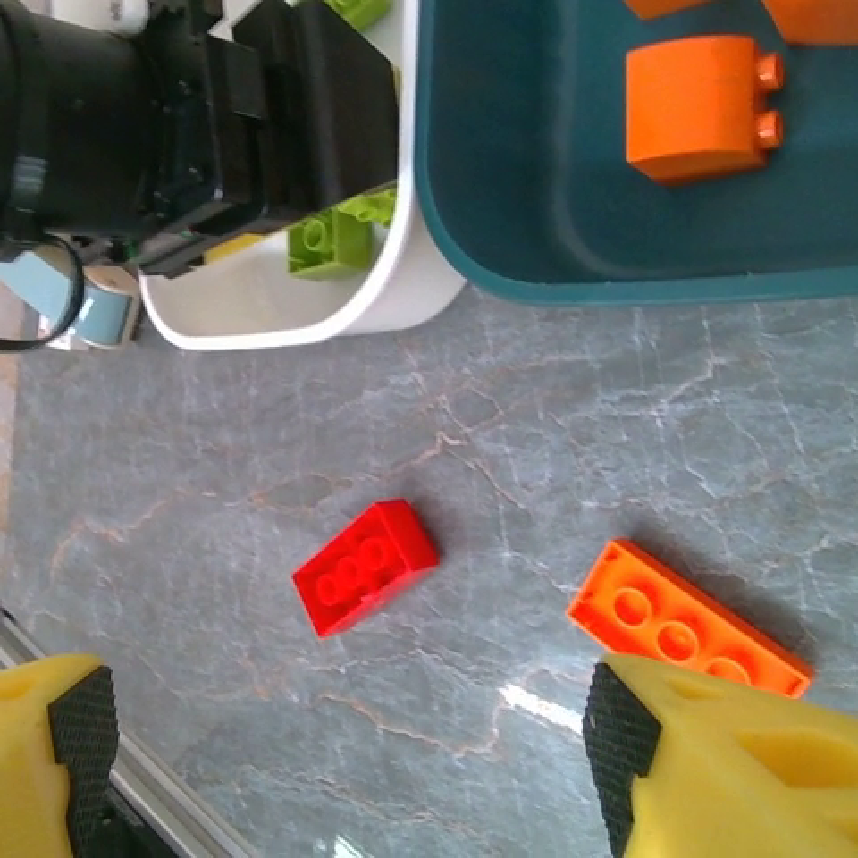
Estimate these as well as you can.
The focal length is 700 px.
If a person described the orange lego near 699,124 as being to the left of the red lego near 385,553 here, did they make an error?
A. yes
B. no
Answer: A.
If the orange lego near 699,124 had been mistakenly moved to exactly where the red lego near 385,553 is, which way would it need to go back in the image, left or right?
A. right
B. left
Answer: A.
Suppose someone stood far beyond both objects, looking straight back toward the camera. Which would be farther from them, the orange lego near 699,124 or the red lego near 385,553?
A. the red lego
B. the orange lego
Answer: B.
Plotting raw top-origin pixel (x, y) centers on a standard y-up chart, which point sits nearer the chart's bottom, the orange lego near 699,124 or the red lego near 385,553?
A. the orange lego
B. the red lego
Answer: A.
